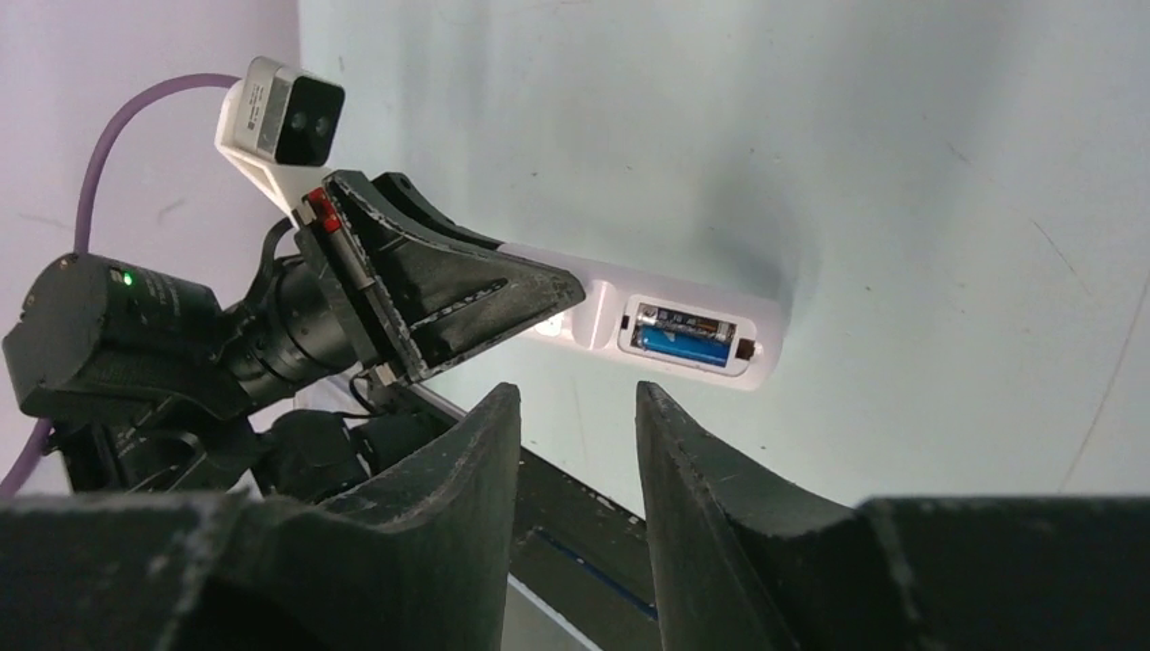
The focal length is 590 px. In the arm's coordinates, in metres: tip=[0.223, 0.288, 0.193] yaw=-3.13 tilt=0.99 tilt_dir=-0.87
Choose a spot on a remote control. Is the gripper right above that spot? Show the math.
Remote control: pixel (590, 315)
Where the gripper would land: (842, 316)
Gap right in the image ≈ -0.082 m
Gap up in the image ≈ 0.001 m
Image right, in the arm's axes = (cos(yaw), sin(yaw)) = (cos(-3.13), sin(-3.13)) = (-1.000, -0.012)
Image up, in the arm's axes = (-sin(yaw), cos(yaw)) = (0.012, -1.000)
Move = gap right · image right + gap up · image up = -0.082 · (-1.000, -0.012) + 0.001 · (0.012, -1.000) = (0.082, 0.000) m
New position = tip + move = (0.223, 0.288) + (0.082, 0.000) = (0.305, 0.288) m
Length of the move = √(0.082² + 0.000²) = 0.082 m
Lined up (within 0.02 m)? 0.082 ≥ 0.02, so no
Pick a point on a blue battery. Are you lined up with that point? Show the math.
Blue battery: pixel (682, 347)
Where the gripper would land: (842, 316)
Gap right in the image ≈ -0.045 m
Gap up in the image ≈ -0.012 m
Image right, in the arm's axes = (cos(yaw), sin(yaw)) = (cos(-3.13), sin(-3.13)) = (-1.000, -0.012)
Image up, in the arm's axes = (-sin(yaw), cos(yaw)) = (0.012, -1.000)
Move = gap right · image right + gap up · image up = -0.045 · (-1.000, -0.012) + (-0.012) · (0.012, -1.000) = (0.045, 0.013) m
New position = tip + move = (0.223, 0.288) + (0.045, 0.013) = (0.268, 0.301) m
Length of the move = √(0.045² + 0.013²) = 0.047 m
Lined up (within 0.02 m)? 0.047 ≥ 0.02, so no
